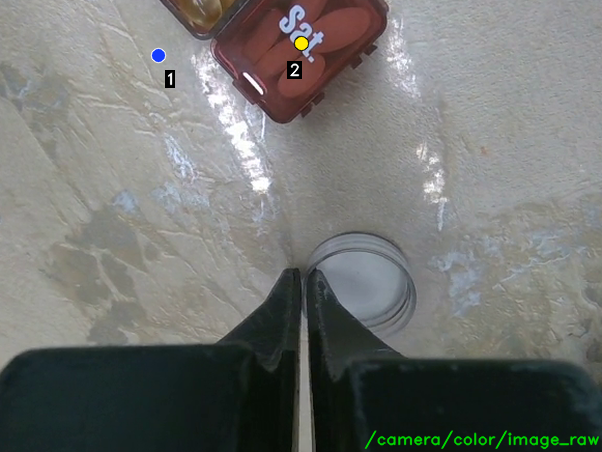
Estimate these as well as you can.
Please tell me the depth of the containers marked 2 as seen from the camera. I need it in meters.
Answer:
Approximately 0.100 meters.
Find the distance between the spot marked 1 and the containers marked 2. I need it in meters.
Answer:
Approximately 0.052 meters.
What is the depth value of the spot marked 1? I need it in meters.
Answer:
Approximately 0.126 meters.
